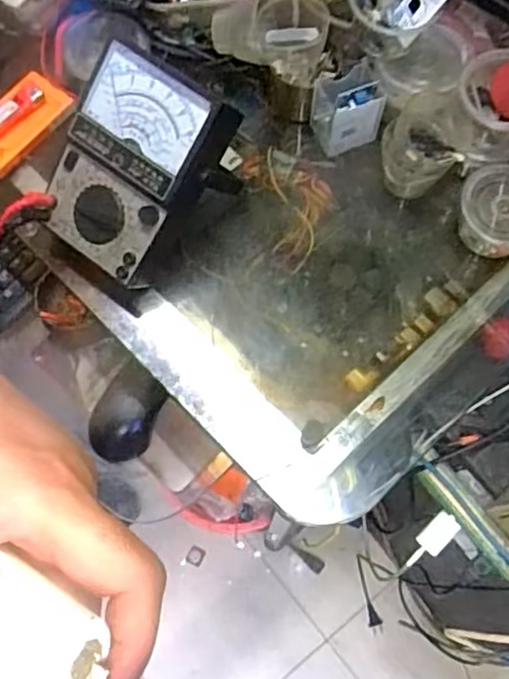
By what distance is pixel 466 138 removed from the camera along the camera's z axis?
1.961 feet

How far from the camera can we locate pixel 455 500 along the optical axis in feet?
2.23

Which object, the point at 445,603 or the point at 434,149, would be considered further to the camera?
the point at 445,603

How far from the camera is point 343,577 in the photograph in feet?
4.25

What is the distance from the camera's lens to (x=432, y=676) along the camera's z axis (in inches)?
48.60

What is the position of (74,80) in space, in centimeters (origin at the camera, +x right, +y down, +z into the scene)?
(-17.3, -24.7, 65.3)

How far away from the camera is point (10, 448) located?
20.5cm

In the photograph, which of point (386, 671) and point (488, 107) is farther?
point (386, 671)

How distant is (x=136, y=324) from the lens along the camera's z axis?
58.0 centimetres

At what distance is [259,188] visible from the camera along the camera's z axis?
72.4 cm

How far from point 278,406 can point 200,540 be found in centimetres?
81.8

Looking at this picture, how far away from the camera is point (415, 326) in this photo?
2.259 ft

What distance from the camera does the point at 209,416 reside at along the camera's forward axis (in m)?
0.56

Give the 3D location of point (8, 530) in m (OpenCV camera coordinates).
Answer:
(-0.076, 0.059, 0.199)

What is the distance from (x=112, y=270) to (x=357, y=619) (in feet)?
3.25

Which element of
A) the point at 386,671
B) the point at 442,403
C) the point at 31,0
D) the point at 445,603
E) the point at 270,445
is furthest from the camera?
the point at 386,671

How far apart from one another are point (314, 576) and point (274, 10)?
3.348 ft

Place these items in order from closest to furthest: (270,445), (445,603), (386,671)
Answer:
(270,445) < (445,603) < (386,671)

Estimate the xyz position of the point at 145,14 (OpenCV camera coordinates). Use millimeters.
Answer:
(-105, -308, 655)

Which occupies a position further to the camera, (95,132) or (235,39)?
(235,39)

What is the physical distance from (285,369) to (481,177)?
0.799 feet

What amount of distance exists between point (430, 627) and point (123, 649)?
933 millimetres
